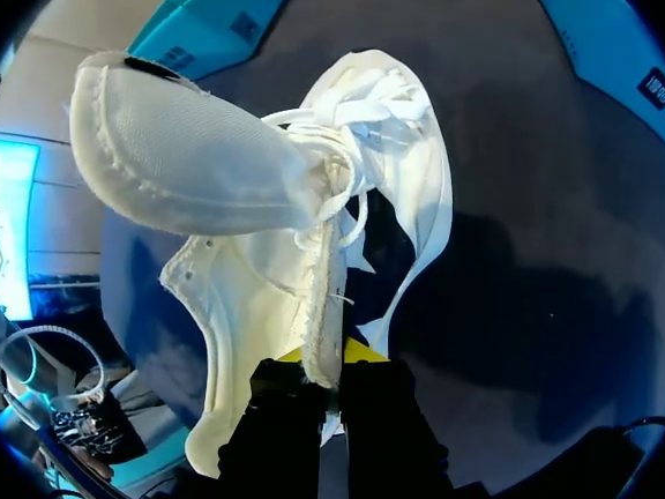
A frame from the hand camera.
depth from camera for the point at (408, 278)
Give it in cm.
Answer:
16.9 centimetres
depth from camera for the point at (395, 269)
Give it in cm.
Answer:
18.1 centimetres
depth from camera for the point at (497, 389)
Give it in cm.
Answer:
14.4 centimetres
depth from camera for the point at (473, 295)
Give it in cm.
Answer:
15.8 centimetres
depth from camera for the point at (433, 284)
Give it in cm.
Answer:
17.0 centimetres
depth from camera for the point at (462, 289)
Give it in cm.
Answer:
16.2 centimetres
